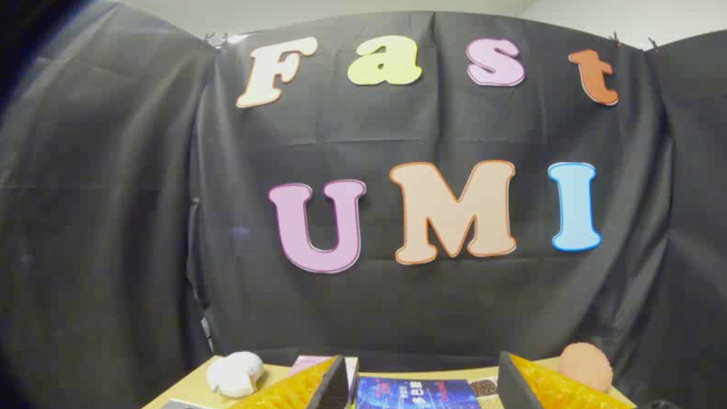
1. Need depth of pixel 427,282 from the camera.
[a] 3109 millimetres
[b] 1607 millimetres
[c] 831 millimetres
c
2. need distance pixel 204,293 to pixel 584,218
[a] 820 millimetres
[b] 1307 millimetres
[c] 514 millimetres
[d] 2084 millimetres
b
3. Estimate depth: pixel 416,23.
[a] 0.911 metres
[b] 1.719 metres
a
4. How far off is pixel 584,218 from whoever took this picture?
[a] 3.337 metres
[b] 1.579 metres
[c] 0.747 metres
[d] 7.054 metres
c
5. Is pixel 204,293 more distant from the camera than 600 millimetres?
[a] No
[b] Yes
b
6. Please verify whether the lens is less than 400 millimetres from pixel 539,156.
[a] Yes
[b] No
b
